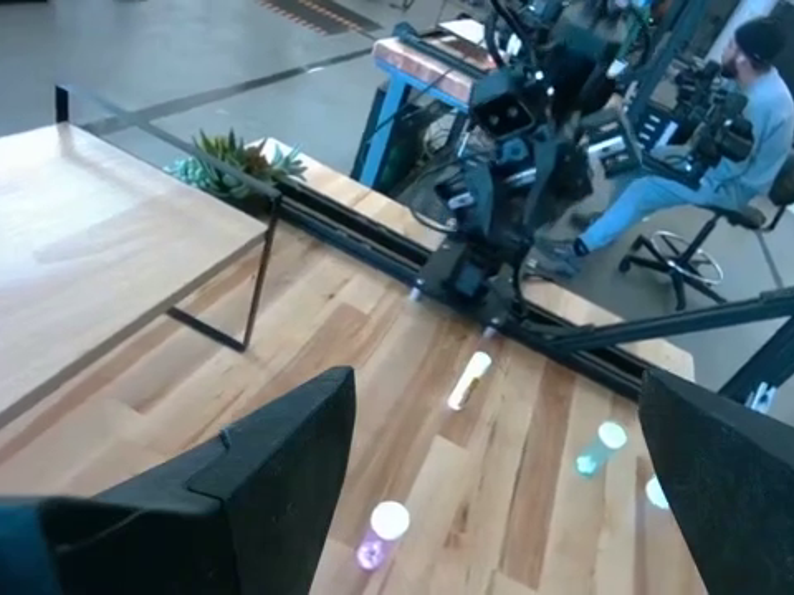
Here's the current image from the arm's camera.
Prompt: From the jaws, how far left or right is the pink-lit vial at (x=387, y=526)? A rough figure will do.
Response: left: 62 mm

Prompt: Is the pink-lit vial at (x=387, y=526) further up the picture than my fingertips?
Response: no

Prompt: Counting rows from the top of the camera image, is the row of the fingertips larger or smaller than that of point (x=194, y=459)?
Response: smaller

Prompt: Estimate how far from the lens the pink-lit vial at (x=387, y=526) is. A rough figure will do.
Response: 376 mm

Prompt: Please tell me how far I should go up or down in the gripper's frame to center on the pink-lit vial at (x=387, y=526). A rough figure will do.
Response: down: 222 mm

